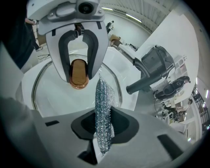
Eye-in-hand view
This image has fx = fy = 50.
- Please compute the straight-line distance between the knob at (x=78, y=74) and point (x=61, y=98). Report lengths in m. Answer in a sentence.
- The knob at (x=78, y=74) and point (x=61, y=98) sit about 0.103 m from each other.
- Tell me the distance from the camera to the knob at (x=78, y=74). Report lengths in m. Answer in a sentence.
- The knob at (x=78, y=74) lies at roughly 0.086 m from the camera.
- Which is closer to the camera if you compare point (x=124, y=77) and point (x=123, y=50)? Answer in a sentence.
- Of point (x=123, y=50) and point (x=124, y=77), the one nearer the lens is point (x=124, y=77).
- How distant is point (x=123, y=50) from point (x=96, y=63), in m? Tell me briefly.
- Point (x=96, y=63) and point (x=123, y=50) sit about 0.950 m from each other.
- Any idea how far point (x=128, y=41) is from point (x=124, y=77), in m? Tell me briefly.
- Point (x=128, y=41) and point (x=124, y=77) are 4.723 m apart.
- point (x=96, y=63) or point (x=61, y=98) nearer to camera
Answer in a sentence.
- Of point (x=96, y=63) and point (x=61, y=98), the one in front from the camera's view is point (x=96, y=63).
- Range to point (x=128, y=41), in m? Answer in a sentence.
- As far as I can tell, point (x=128, y=41) is 3.174 m from the camera.
